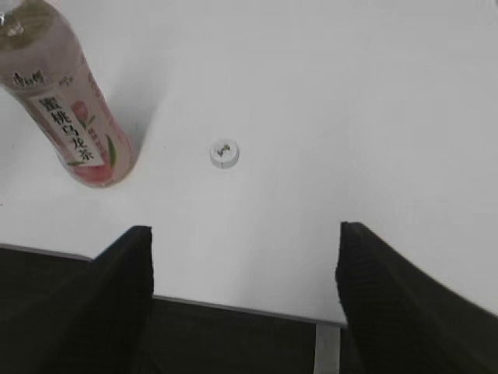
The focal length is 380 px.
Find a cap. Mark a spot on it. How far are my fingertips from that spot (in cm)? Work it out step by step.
Where the fingertips would meet: pixel (247, 252), depth ≈ 12.1 cm
Cap: pixel (224, 153), depth ≈ 39.5 cm
Ahead = object depth − fingertip depth = 39.5 − 12.1 = 27.4 cm
Right of the fingertips ≈ -2.6 cm
Down from the fingertips ≈ -4.5 cm
Total distance = √(ahead² + right² + down²) = √(27.4² + (-2.6)² + (-4.5)²) = 27.9 cm
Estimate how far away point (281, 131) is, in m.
0.424
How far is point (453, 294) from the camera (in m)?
0.080
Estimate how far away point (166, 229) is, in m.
0.366
